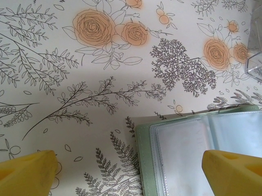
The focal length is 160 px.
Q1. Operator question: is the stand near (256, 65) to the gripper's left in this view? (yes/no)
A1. No

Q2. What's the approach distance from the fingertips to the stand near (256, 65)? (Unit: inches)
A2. 5.5

